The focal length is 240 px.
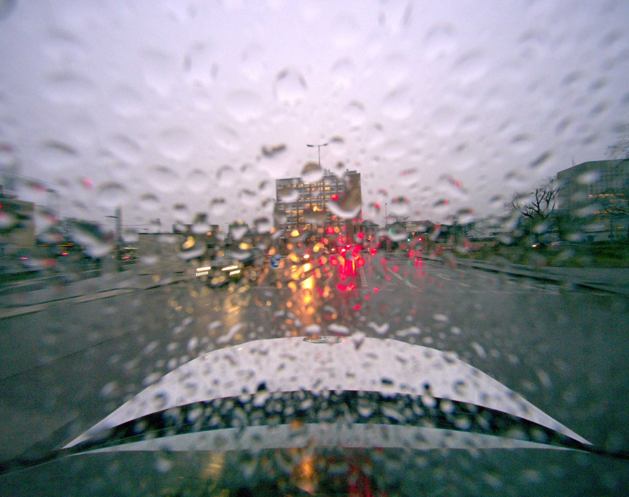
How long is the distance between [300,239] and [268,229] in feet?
4.82

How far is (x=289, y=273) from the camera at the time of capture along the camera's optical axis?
1052 cm

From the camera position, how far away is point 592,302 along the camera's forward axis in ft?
20.3

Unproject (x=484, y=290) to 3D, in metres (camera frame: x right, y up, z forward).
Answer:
(5.63, -1.46, 8.02)

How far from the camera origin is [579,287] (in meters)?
8.62

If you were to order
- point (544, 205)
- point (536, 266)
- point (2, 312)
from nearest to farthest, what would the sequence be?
point (2, 312), point (536, 266), point (544, 205)

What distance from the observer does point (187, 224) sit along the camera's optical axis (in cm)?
5072

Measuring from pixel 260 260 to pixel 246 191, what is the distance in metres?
2.98

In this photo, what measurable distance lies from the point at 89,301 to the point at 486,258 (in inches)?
1020

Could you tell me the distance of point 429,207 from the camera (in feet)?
130

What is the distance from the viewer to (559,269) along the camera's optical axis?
12498 mm

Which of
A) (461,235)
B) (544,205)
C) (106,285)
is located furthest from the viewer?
(461,235)

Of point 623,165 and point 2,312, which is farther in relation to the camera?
point 623,165

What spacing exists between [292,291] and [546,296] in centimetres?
862

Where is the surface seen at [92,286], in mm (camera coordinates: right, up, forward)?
(-10411, -1801, 10820)

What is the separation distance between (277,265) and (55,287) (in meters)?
10.6

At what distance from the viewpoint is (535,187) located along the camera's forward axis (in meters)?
35.9

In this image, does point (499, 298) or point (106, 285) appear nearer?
point (499, 298)

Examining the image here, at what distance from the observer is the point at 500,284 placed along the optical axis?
9063mm

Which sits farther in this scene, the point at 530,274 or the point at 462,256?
the point at 462,256

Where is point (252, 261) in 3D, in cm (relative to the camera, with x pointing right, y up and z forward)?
(-291, -61, 1038)

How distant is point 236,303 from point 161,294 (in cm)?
1016

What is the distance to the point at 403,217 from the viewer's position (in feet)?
136
